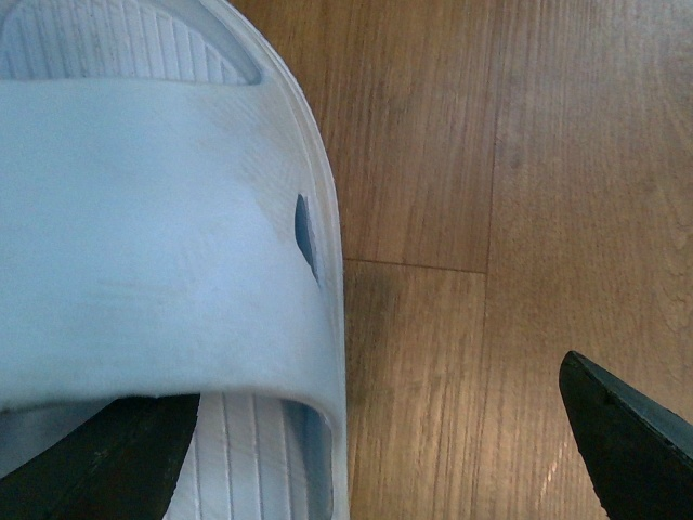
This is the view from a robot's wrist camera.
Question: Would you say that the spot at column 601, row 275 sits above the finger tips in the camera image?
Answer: Yes.

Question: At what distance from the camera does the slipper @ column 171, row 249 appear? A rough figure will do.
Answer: It's roughly 0.08 meters from the lens.

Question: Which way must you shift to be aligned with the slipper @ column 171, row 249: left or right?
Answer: Pretty sure it's left.

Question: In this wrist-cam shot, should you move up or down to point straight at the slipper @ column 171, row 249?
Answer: That's a move up.

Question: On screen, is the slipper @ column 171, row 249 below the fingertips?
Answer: No.

